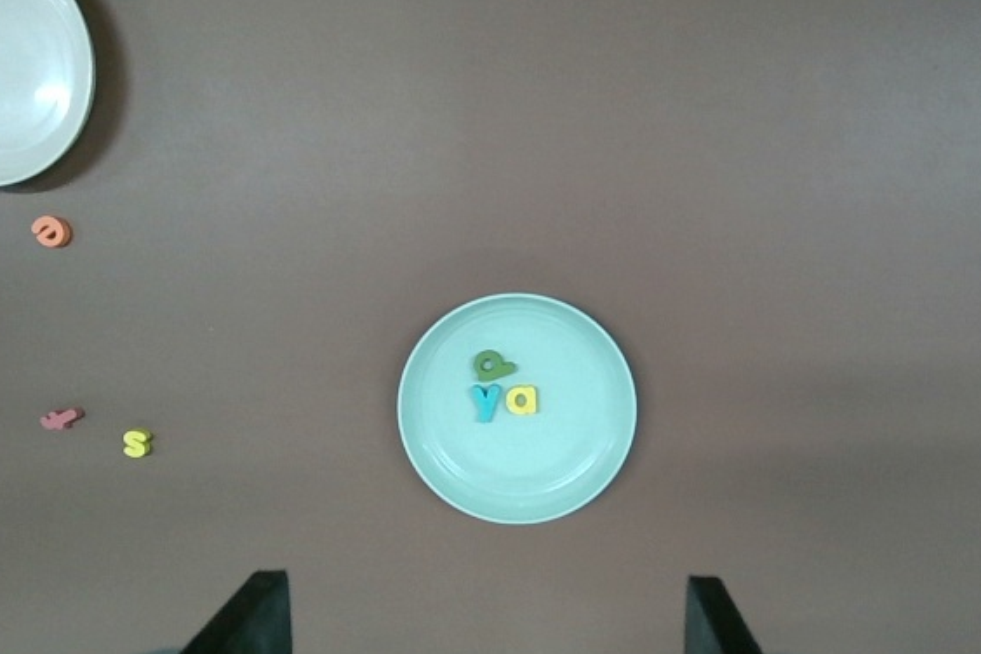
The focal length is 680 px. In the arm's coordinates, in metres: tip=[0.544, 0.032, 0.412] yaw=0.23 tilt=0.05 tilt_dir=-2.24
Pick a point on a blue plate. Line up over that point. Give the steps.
Blue plate: pixel (517, 390)
Spot straight below the gripper: (539, 345)
Offset right in the image ≈ -0.018 m
Offset up in the image ≈ -0.039 m
Image right, in the arm's axes = (cos(yaw), sin(yaw)) = (cos(0.23), sin(0.23)) = (0.974, 0.228)
Image up, in the arm's axes = (-sin(yaw), cos(yaw)) = (-0.228, 0.974)
Move = offset right * image right + offset up * image up = -0.018 * (0.974, 0.228) + (-0.039) * (-0.228, 0.974) = (-0.009, -0.042) m
Goal = tip + move = (0.544, 0.032) + (-0.009, -0.042) = (0.535, -0.010) m
Distance to move = sqrt((-0.009)^2 + (-0.042)^2) = 0.043 m
Lined up before the move (within 0.02 m)? 0.043 >= 0.02, so no
